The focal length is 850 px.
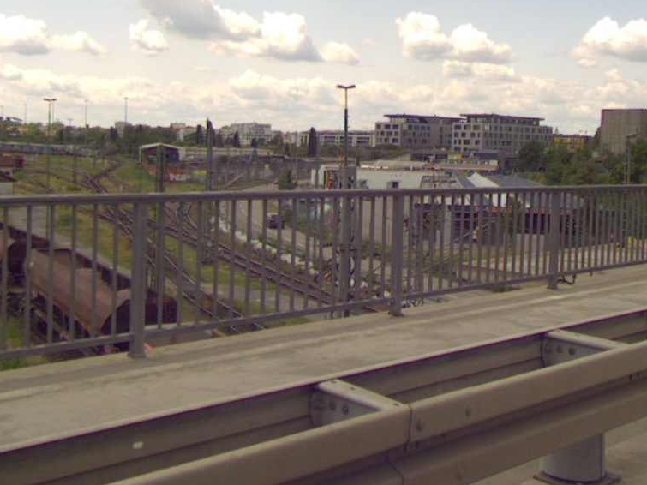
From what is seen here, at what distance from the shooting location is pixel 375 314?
51.2m

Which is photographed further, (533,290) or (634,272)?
(634,272)

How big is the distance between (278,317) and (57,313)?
1288cm

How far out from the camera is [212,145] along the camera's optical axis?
220 ft

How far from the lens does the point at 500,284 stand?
7.79 m

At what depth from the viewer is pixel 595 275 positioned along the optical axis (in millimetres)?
9571

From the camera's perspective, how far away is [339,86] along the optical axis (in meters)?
41.5

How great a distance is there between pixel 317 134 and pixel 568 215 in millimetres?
54971

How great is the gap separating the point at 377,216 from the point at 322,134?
57.0 metres

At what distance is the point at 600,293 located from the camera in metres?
8.28

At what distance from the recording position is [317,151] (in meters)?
63.1

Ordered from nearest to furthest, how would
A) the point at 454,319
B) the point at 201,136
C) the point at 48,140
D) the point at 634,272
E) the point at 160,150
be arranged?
1. the point at 634,272
2. the point at 160,150
3. the point at 454,319
4. the point at 201,136
5. the point at 48,140

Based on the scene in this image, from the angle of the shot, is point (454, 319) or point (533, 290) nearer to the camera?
point (533, 290)

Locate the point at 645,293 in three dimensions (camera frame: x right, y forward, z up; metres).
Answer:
(3.17, 8.52, -0.47)

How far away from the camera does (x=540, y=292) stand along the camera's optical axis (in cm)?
827

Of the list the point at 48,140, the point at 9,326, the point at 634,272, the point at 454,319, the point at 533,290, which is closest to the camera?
the point at 533,290

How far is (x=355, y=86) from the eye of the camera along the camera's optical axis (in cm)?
4207

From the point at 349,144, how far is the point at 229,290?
61.5ft

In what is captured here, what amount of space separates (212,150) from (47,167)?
15772 millimetres

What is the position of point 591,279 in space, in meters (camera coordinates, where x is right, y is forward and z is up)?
(2.89, 9.28, -0.37)

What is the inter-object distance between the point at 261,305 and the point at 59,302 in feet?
55.9

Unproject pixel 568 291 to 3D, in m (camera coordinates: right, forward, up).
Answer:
(2.38, 8.37, -0.45)
